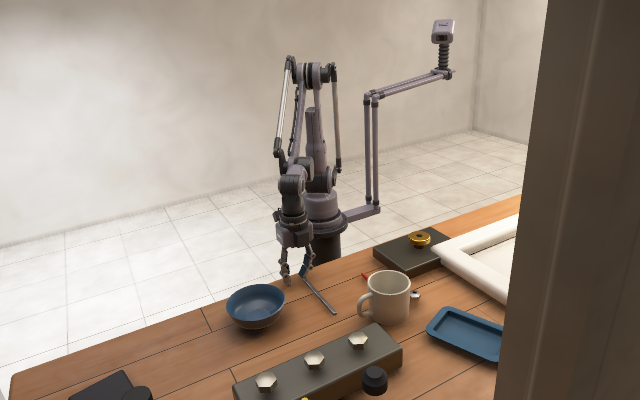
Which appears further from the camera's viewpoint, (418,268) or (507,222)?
(507,222)

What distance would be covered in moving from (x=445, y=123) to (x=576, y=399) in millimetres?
4822

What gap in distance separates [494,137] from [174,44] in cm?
345.2

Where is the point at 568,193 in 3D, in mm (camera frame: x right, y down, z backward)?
(210, -5, -376)

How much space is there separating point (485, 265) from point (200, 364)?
26.19 inches

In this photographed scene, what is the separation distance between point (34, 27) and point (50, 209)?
4.234 ft

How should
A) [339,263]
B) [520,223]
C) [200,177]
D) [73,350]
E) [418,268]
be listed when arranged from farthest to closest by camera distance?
[200,177], [73,350], [339,263], [418,268], [520,223]

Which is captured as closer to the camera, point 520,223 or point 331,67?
point 520,223

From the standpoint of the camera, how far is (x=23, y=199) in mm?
3249

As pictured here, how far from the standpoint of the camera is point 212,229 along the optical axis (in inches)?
132.13

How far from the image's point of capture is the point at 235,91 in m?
3.731

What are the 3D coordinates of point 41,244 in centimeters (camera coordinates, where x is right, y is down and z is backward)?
(-207.3, 33.1, -331.1)

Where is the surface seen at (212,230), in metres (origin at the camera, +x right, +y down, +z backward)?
(-0.808, 0.229, -3.341)

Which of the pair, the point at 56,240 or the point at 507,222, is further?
the point at 56,240

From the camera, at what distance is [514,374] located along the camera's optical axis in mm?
488

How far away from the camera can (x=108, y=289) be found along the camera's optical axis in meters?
2.721

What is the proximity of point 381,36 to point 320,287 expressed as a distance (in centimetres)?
366.2

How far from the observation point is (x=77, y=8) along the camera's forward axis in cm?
301.6

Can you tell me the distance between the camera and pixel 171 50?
338.7cm

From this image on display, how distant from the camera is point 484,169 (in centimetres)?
410.1

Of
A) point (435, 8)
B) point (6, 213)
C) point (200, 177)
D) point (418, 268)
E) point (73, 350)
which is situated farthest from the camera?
point (435, 8)

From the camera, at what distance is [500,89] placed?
4744mm

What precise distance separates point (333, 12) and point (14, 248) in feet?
10.402
